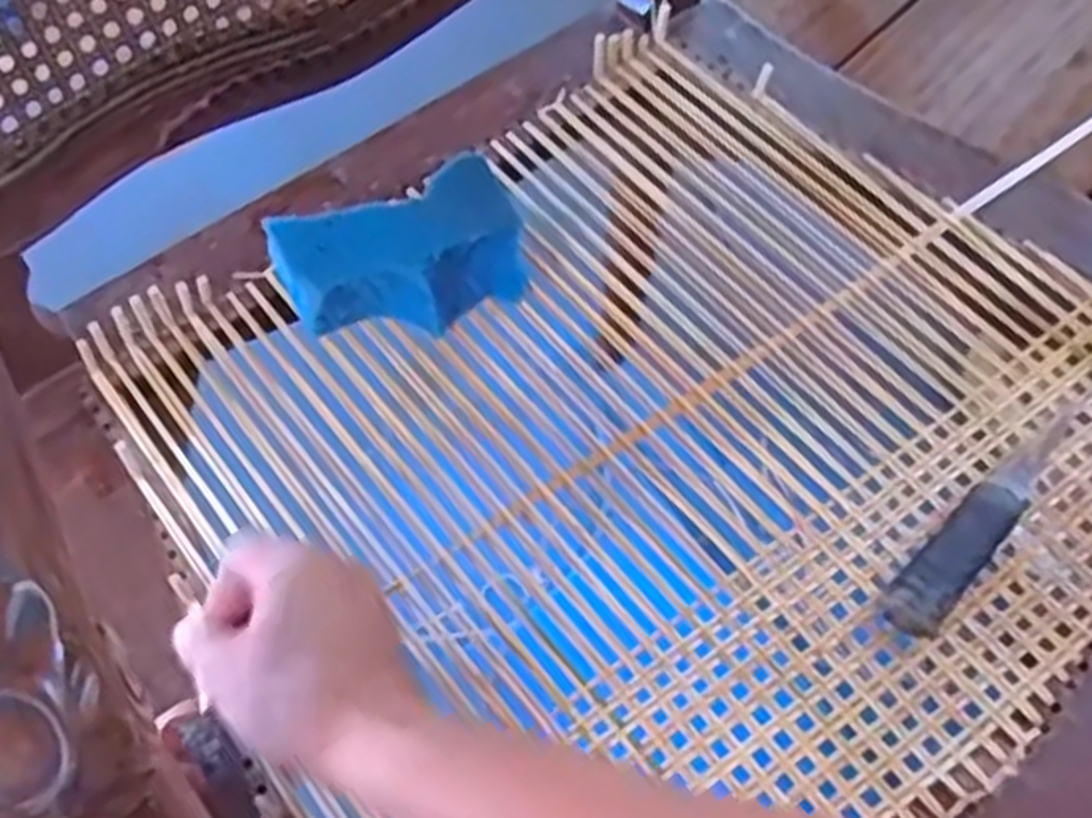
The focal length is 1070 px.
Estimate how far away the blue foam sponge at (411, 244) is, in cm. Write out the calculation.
Edges: (289, 298), (522, 221)
Physical span ≈ 13.5 cm
Span in the image = √((522 - 289)² + (298 - 221)²) = 245 px
Depth = focal length · physical span / span in the image = 1070 · 13.5 / 245 = 59.0 cm
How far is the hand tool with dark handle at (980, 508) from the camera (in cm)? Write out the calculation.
Edges: (1071, 403), (901, 634)
Physical span ≈ 13.9 cm
Span in the image = √((1071 - 901)² + (634 - 403)²) = 287 px
Depth = focal length · physical span / span in the image = 1070 · 13.9 / 287 = 51.8 cm
